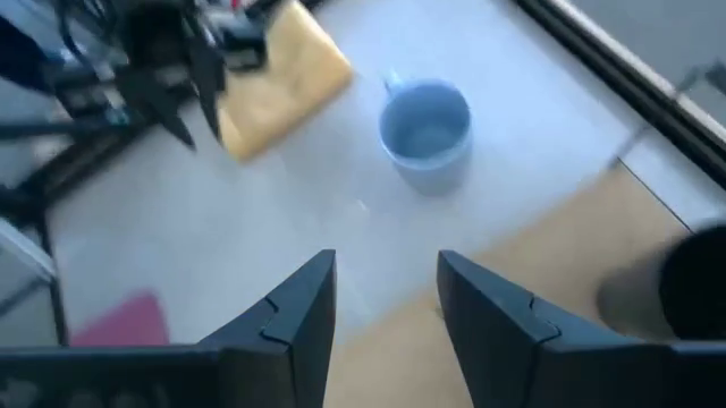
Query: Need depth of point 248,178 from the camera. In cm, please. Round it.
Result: about 49 cm
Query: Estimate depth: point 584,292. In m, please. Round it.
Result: about 0.31 m
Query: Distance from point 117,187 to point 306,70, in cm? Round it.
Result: about 34 cm
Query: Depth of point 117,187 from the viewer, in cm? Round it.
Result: about 55 cm
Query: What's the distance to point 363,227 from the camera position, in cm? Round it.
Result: about 42 cm
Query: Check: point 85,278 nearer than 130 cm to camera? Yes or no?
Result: yes
